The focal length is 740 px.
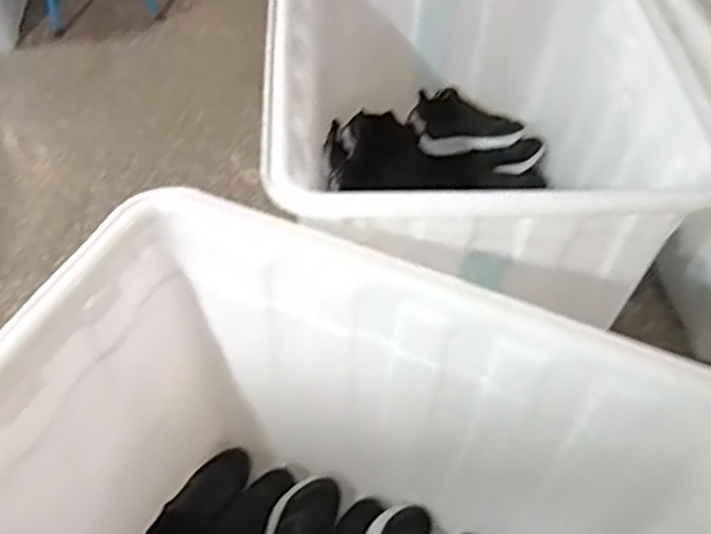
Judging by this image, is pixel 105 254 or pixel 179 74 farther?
pixel 179 74

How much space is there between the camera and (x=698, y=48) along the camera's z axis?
59.63 inches

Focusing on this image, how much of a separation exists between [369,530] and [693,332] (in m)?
0.85

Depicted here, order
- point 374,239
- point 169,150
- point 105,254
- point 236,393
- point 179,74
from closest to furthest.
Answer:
1. point 105,254
2. point 374,239
3. point 236,393
4. point 169,150
5. point 179,74

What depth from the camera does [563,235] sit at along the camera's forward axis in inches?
48.16

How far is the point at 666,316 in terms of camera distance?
1737mm

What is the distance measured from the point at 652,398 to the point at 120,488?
87.0 centimetres

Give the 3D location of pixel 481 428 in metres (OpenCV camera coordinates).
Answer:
(0.200, 0.254, 1.154)

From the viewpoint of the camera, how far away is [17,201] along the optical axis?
6.473 ft

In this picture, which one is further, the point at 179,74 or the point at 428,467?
the point at 179,74

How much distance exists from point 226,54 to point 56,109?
57.6cm

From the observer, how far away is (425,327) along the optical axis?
41.56 inches

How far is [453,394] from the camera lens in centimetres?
113.0

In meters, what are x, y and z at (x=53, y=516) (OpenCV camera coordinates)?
(-0.454, 0.375, 1.113)

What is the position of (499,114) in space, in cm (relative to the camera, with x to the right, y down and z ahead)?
(39.2, -41.3, 199.9)

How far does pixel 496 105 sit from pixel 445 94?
142 mm

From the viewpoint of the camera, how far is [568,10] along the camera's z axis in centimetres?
178.6

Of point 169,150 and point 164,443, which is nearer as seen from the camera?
point 164,443

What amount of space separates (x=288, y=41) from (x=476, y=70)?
74.9 cm

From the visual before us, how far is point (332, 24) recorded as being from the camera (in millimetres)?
1916

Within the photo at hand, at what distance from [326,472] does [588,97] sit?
39.56 inches

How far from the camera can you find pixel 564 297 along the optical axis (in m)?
1.40

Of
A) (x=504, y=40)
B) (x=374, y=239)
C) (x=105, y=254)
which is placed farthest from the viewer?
(x=504, y=40)
